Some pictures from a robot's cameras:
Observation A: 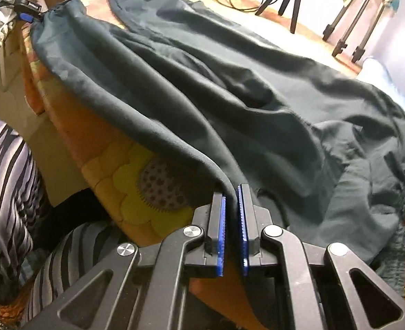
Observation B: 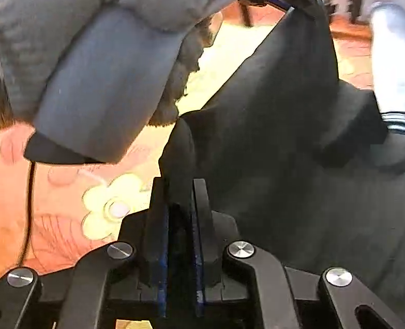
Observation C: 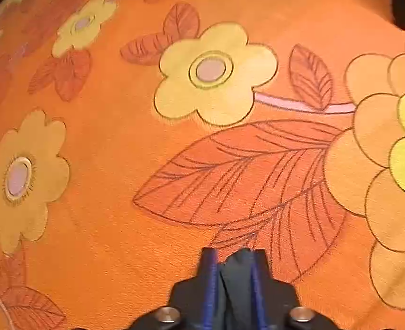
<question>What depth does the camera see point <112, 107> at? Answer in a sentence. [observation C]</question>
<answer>The depth is 19.8 centimetres.</answer>
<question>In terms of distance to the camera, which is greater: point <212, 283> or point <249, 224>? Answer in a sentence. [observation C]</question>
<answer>Point <249, 224> is more distant.</answer>
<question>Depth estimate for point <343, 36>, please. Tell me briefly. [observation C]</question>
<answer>Somewhere near 17.5 centimetres.</answer>
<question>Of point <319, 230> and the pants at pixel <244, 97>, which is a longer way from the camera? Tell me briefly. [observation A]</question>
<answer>The pants at pixel <244, 97>, by depth.</answer>
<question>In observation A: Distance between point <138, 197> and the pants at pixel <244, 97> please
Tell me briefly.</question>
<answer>Estimated: 16.0 centimetres.</answer>
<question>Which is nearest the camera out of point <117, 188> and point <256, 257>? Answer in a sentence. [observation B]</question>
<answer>Point <256, 257> is closer.</answer>
